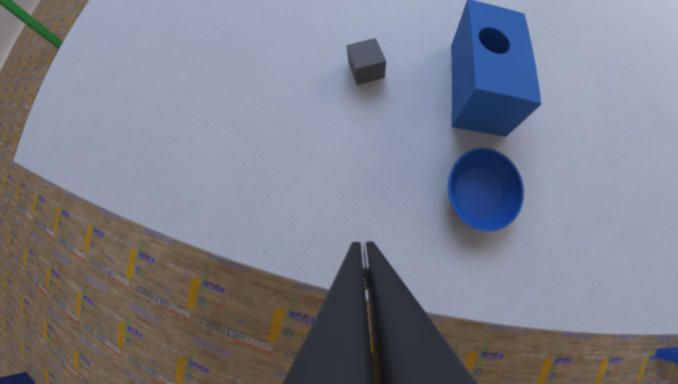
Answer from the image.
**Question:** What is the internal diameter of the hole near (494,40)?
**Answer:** About 2.6 centimetres

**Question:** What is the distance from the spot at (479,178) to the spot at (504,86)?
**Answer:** About 8.1 centimetres

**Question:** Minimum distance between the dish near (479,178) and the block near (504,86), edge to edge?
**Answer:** About 2.2 centimetres

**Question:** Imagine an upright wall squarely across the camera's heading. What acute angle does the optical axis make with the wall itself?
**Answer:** About 12°

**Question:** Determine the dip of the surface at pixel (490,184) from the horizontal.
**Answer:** About 0°

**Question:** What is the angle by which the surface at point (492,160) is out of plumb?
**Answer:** About 29°

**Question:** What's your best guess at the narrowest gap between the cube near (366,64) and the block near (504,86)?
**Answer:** About 6.2 centimetres

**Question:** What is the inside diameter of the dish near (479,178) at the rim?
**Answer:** About 6.1 centimetres

